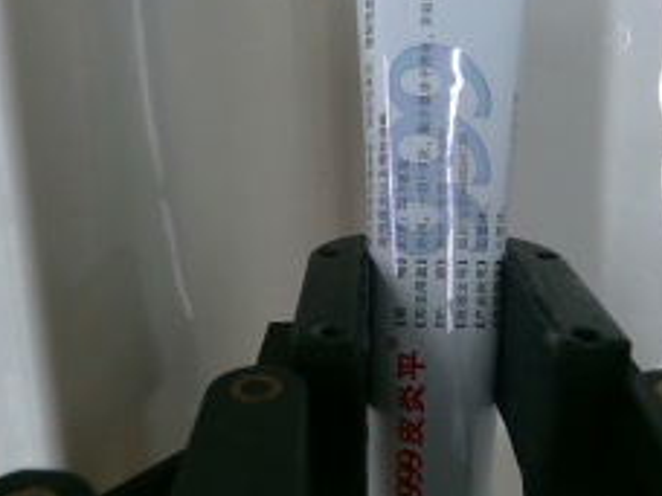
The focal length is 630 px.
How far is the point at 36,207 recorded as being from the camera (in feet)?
0.647

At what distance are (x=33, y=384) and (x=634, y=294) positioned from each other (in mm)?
187

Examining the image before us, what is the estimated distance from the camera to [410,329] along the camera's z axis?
91 mm

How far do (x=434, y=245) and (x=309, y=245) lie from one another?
0.101 metres

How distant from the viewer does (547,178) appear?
173 millimetres

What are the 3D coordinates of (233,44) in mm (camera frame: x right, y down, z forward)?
(-27, -58, 180)

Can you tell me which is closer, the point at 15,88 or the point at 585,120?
the point at 585,120

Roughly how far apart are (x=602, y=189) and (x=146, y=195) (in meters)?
0.132

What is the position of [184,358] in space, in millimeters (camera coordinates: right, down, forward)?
(-45, 34, 199)

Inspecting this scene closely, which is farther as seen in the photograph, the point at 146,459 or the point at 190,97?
the point at 146,459

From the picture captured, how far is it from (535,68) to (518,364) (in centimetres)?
11.0

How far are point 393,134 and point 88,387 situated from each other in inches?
6.24

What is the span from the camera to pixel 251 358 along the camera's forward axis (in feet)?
0.641

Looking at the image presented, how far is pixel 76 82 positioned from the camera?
189mm

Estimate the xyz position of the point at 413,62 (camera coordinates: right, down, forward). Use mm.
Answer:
(11, -25, 83)

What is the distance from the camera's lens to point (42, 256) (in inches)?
7.86

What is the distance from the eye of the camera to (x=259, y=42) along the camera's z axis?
0.178 m

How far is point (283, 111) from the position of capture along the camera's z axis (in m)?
0.180

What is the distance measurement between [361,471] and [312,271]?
2.9cm

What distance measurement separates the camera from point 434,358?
91 millimetres

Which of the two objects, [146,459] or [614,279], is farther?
[146,459]
